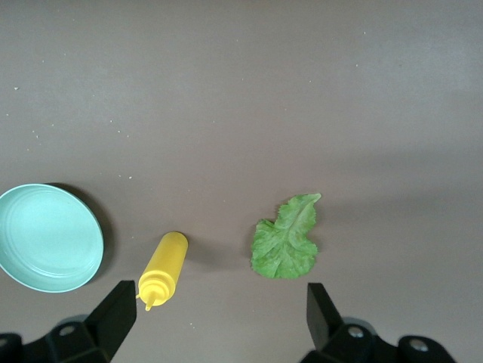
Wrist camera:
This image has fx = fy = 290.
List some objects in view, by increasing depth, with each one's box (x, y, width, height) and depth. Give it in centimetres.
yellow squeeze bottle: [138, 232, 50, 79], 35.8 cm
green lettuce leaf: [251, 194, 70, 84], 49.6 cm
turquoise plate: [0, 184, 103, 109], 51.5 cm

